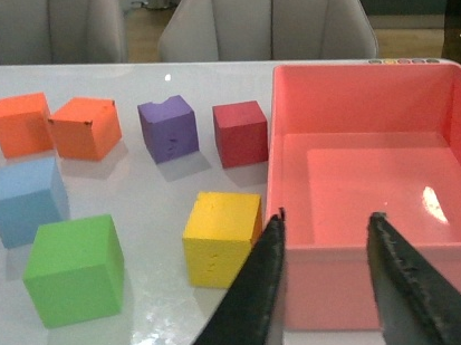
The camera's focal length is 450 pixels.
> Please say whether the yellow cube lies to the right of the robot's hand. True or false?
False
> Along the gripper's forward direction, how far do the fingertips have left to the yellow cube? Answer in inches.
Approximately 8.2in
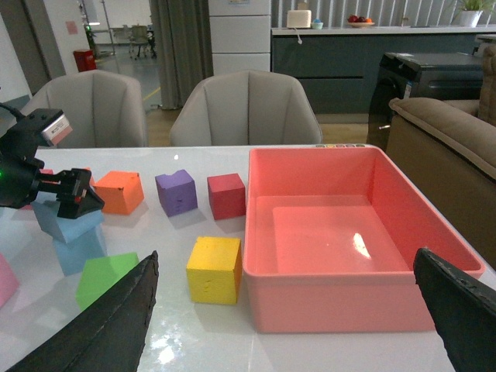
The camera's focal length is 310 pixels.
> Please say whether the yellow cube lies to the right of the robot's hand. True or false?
False
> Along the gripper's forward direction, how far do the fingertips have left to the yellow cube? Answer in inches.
Approximately 8.2in
